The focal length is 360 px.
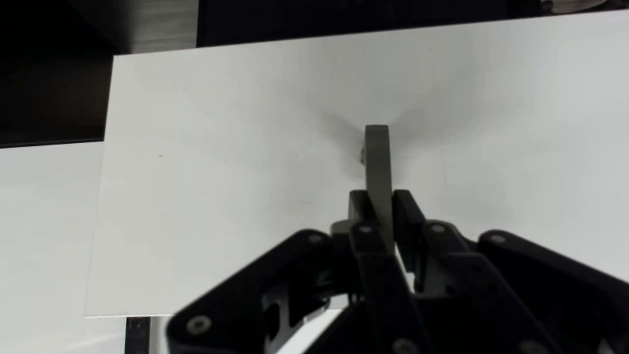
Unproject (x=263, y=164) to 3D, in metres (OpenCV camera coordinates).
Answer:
(-0.031, -0.008, 0.210)

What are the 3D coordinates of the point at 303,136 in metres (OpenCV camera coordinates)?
(-0.008, -0.025, 0.214)

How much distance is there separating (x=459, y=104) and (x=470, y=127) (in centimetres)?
1.5

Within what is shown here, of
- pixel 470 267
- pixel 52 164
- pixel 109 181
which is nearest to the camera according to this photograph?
pixel 470 267

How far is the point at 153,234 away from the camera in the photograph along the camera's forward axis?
200mm

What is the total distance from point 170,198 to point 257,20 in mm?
253

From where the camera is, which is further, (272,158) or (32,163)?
(32,163)

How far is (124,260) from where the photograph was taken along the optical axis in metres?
0.197

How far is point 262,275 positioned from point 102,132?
15.23 inches

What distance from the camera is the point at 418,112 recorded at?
0.219m

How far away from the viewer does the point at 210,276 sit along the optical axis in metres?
0.194

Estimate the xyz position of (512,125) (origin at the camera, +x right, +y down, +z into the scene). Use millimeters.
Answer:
(118, -32, 218)

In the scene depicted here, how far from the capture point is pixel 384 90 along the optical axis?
8.74 inches

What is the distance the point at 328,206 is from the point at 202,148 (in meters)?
0.082

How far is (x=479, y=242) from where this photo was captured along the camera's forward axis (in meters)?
0.123

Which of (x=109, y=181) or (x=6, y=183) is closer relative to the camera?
(x=109, y=181)

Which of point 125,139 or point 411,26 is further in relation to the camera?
point 411,26

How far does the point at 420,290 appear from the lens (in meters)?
0.130

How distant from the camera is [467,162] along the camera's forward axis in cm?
21.3

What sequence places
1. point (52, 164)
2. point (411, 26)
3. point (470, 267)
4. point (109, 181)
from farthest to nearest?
point (52, 164)
point (411, 26)
point (109, 181)
point (470, 267)

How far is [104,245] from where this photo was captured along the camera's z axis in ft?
0.655

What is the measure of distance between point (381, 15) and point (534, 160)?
236 millimetres

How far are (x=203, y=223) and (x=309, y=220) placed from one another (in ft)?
0.195
